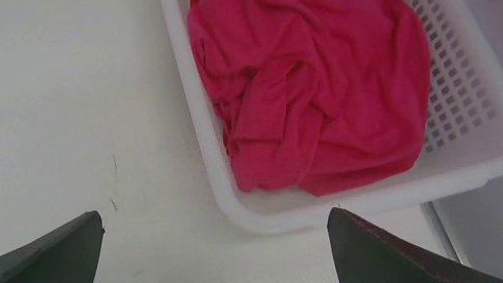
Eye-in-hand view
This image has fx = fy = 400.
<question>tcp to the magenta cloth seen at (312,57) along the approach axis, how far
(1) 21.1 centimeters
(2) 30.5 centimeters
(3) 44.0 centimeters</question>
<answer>1</answer>
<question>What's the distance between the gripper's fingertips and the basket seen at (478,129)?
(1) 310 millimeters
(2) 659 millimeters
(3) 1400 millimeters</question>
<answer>1</answer>
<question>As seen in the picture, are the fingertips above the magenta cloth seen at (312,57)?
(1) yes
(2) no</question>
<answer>2</answer>
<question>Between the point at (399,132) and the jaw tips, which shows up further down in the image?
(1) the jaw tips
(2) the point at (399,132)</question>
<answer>1</answer>
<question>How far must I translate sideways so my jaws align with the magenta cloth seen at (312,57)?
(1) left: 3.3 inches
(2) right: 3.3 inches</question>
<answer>2</answer>
